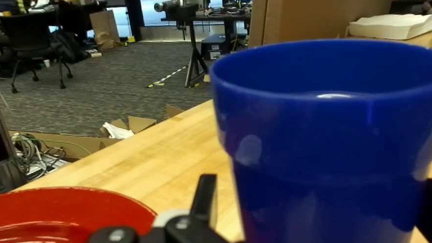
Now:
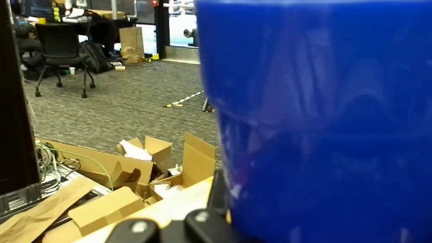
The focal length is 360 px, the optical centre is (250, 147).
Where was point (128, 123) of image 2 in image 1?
[111, 108]
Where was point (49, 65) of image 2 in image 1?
[21, 59]
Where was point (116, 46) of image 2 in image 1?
[89, 33]
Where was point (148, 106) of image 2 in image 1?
[129, 89]
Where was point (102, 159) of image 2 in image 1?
[85, 143]
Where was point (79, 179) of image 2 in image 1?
[66, 166]
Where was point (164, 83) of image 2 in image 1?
[143, 65]
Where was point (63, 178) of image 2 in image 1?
[48, 167]
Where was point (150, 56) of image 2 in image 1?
[125, 39]
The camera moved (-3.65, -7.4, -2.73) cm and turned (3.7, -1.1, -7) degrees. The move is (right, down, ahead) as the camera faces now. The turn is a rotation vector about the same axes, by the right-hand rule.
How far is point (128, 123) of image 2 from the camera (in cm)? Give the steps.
Same point in image 1: (111, 108)
Lens distortion: small
Corrected for the turn = (111, 108) rotated by (-3.7, 1.1, 7) degrees = (124, 116)
Parallax in y = 116 - 123 = -7 px, too small to triangulate
Depth by eye ≈ 358.8 cm
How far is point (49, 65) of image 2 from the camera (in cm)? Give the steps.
Same point in image 1: (21, 59)
Lens distortion: small
Corrected for the turn = (21, 59) rotated by (-3.7, 1.1, 7) degrees = (45, 58)
Parallax in y = 58 - 65 = -7 px, too small to triangulate
Depth by eye ≈ 447.7 cm
